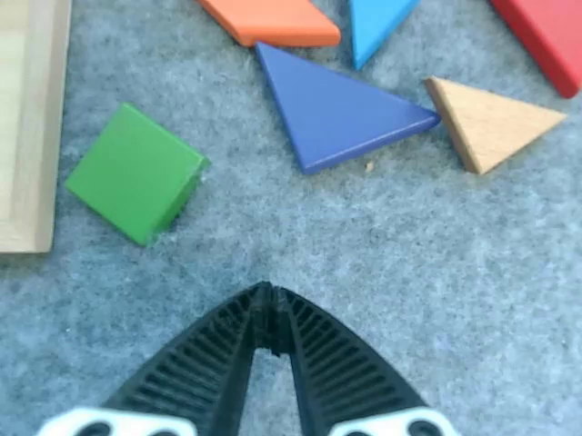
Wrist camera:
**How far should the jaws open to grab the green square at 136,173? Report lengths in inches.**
1.4 inches or so.

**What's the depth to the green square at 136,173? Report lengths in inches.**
I'd estimate 5.2 inches.

